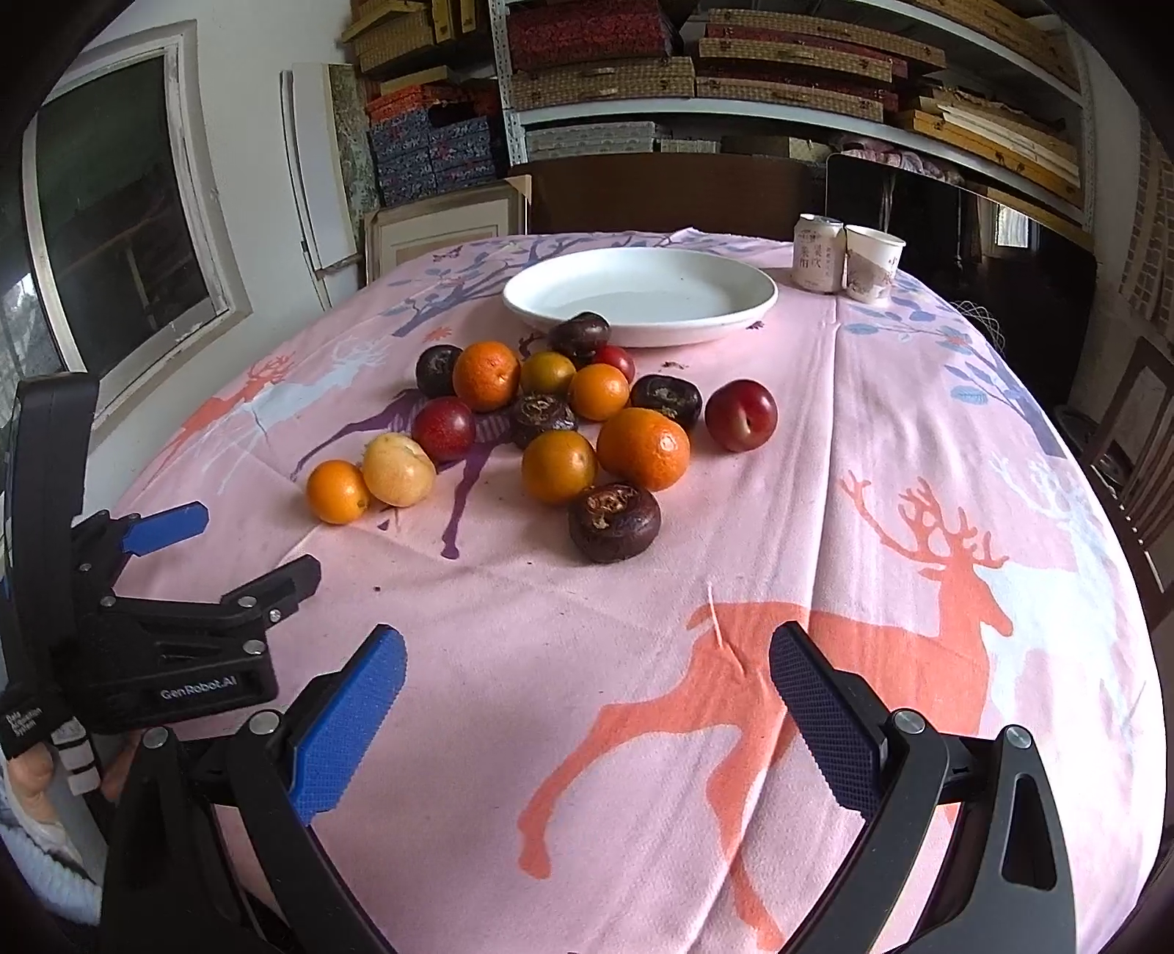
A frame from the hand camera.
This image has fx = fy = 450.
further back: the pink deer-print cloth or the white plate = the white plate
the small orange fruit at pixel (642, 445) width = 4.5 centimetres
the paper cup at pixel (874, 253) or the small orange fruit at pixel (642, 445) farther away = the paper cup
